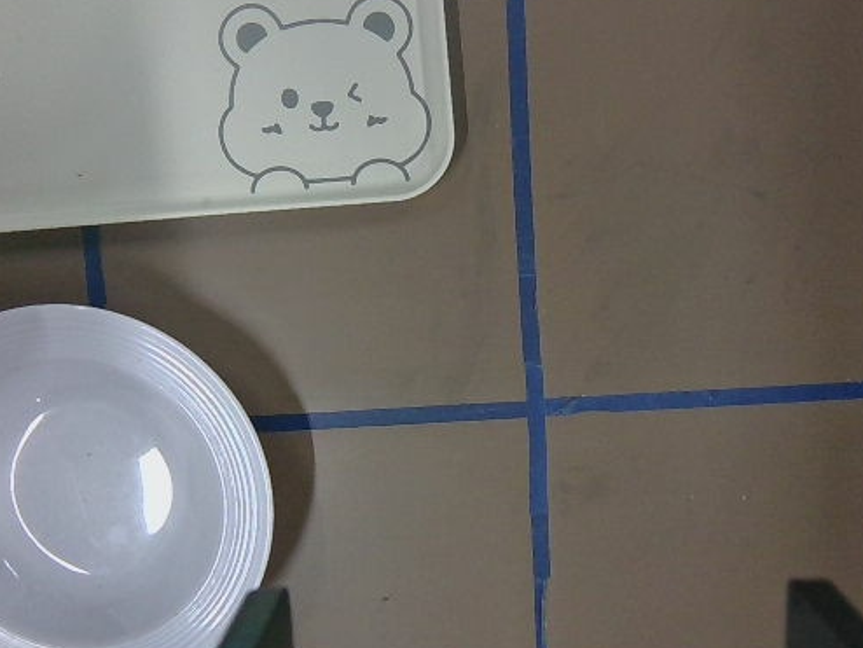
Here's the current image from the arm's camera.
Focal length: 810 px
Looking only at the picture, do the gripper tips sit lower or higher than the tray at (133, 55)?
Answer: In the picture, the gripper tips appear lower than the tray at (133, 55).
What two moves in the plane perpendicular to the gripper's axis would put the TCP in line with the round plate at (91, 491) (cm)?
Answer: The gripper should go 23.4 cm to the left and 8.2 cm down.
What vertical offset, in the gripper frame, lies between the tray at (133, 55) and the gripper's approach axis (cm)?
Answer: Should be 16.4 cm up.
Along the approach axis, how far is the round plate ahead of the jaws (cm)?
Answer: Roughly 30.3 cm.
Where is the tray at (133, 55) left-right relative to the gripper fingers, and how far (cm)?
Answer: My estimate is 19.8 cm to the left.
